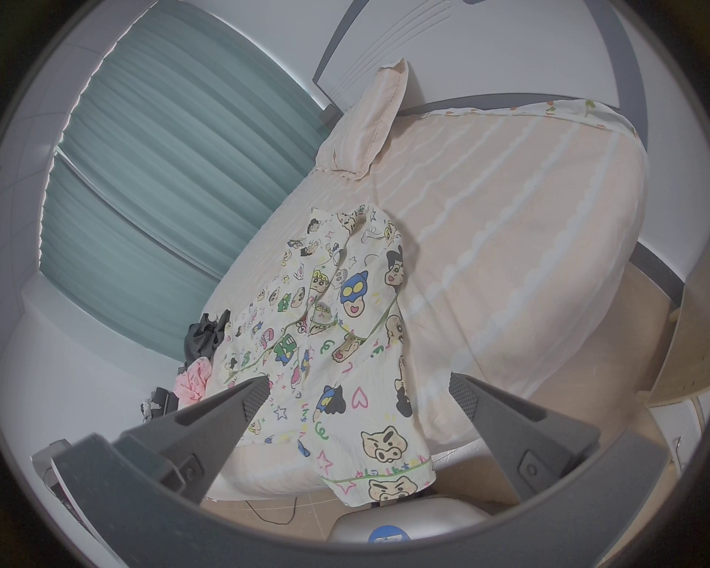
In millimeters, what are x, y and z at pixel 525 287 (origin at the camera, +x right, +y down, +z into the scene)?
(167, 3, 148)

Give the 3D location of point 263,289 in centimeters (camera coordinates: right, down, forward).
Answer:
(-26.9, 1.5, 53.3)

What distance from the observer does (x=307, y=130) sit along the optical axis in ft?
4.287

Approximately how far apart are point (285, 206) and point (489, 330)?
1.168 meters

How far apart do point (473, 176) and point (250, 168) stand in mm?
1641

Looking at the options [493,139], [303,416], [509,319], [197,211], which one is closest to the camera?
[509,319]

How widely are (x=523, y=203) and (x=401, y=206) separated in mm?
203

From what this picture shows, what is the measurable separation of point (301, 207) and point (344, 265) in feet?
1.928

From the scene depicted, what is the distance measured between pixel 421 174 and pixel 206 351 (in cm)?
93.2

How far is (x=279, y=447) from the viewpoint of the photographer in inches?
8.91

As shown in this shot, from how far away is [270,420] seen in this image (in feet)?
0.863

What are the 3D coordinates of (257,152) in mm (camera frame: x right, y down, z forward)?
(-774, -1055, 1239)

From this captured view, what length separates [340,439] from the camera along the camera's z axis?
0.610ft

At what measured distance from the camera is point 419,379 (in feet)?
0.570

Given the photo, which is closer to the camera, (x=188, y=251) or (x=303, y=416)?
(x=303, y=416)

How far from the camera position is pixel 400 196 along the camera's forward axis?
1.153 feet

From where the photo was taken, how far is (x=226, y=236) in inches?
58.04

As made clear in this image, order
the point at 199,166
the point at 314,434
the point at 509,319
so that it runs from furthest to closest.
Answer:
the point at 199,166
the point at 314,434
the point at 509,319

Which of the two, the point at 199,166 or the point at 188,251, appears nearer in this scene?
the point at 199,166

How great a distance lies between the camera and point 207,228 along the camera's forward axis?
4.513ft

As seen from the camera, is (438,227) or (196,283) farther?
(196,283)

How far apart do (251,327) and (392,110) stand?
767mm

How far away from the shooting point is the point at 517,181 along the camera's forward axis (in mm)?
197
